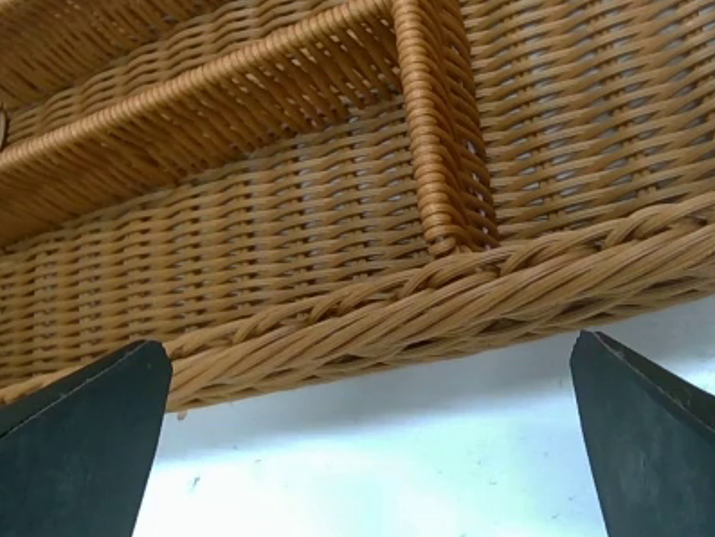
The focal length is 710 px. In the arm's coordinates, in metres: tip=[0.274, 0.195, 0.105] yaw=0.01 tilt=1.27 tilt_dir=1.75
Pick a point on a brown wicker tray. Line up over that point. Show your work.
Brown wicker tray: pixel (310, 101)
Where the gripper would land: (509, 407)
Gap right in the picture ≈ -0.056 m
Gap up in the picture ≈ 0.111 m
Picture right, in the arm's axes = (cos(yaw), sin(yaw)) = (cos(0.01), sin(0.01)) = (1.000, 0.010)
Picture up, in the arm's axes = (-sin(yaw), cos(yaw)) = (-0.010, 1.000)
Move = gap right · picture right + gap up · picture up = -0.056 · (1.000, 0.010) + 0.111 · (-0.010, 1.000) = (-0.057, 0.110) m
Goal = tip + move = (0.274, 0.195) + (-0.057, 0.110) = (0.217, 0.305) m
Distance to move = √((-0.057)² + 0.110²) = 0.124 m
Lined up already (within 0.02 m)? 0.124 ≥ 0.02, so no
